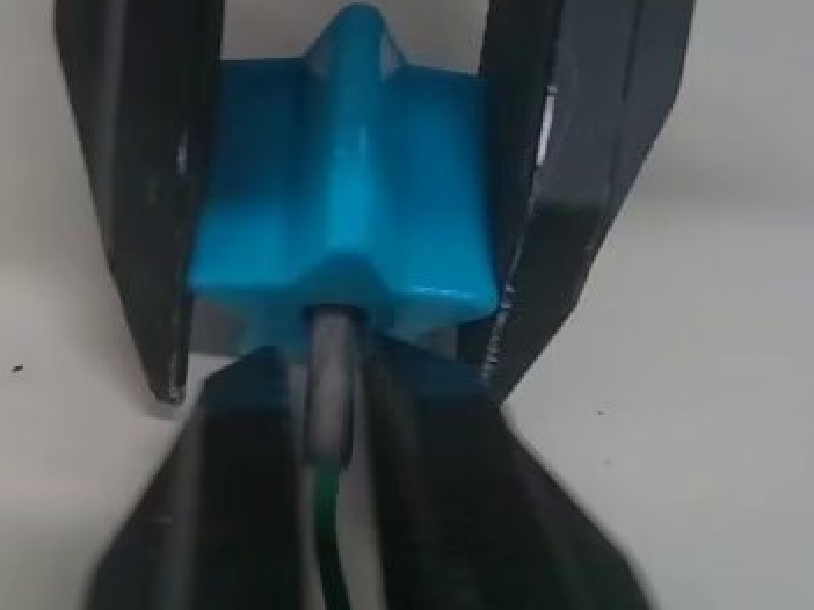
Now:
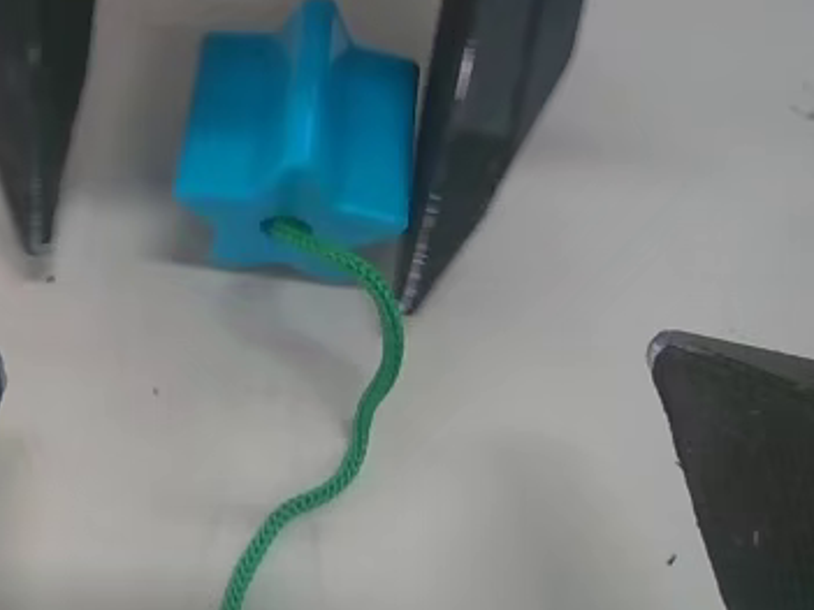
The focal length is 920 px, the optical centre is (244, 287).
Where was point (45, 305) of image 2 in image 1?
[26, 394]
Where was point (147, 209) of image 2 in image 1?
hidden
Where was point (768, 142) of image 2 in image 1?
out of view
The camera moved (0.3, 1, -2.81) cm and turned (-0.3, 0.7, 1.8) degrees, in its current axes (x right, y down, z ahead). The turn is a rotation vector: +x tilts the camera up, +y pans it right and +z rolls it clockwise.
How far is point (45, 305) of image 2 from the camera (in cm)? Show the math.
Same point in image 1: (26, 394)
Lens distortion: small
With the camera's turn undone = (26, 394) rotated by (0.3, -0.7, -1.8) degrees = (18, 396)
Disparity in y = 396 - 305 = 91 px
Pixels from centre = 396 - 287 = 109 px
Depth = (focal length × move down - pixels from centre × move ahead) / disparity = (920 × 1 - 109 × (-2.81)) / 91 = (920 - (-306.29)) / 91 = 1226.29 / 91 = 13.5 cm
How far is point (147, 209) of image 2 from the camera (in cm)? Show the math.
Same point in image 1: hidden, so can't triangulate
Depth by eye ≈ 14.2 cm
